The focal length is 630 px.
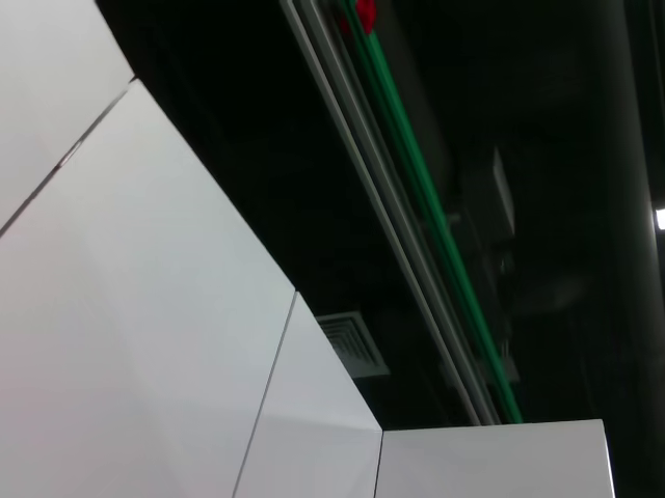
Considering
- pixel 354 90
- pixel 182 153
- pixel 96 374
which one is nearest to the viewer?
pixel 96 374

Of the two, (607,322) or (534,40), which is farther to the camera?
(607,322)

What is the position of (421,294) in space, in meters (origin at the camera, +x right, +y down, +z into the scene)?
(0.455, 0.201, 3.004)

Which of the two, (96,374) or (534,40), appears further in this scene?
(534,40)

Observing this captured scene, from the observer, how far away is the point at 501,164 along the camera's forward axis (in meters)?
2.83

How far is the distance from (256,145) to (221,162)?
0.561ft

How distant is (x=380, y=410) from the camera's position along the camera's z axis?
12.514 ft

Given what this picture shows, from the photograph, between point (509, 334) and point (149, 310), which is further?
point (509, 334)

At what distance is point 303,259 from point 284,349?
190.5 cm

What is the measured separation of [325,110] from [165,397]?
1711 mm

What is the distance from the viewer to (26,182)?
642 mm

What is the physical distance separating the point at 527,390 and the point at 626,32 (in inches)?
91.36

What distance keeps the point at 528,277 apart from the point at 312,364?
2454mm

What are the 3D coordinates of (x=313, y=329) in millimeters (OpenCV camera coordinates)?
(-21, 136, 1104)

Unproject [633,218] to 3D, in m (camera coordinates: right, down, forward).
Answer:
(1.406, -0.154, 2.922)

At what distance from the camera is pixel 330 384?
1122 mm

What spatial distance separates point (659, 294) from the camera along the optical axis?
10.481ft

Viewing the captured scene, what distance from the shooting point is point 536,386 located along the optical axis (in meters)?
3.91

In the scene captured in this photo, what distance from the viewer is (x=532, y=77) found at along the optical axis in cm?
253.4

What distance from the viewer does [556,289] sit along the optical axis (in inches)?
130.37

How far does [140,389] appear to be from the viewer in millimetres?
724

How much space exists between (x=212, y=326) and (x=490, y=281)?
2.67 metres

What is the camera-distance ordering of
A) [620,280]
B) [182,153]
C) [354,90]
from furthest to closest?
[620,280], [354,90], [182,153]
